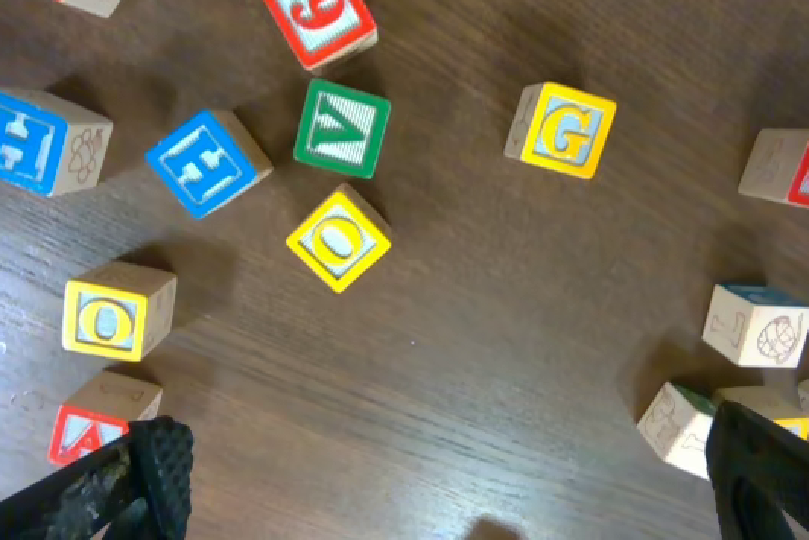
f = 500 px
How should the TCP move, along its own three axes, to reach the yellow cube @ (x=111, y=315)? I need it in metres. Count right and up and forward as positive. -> [-0.128, -0.031, 0.096]
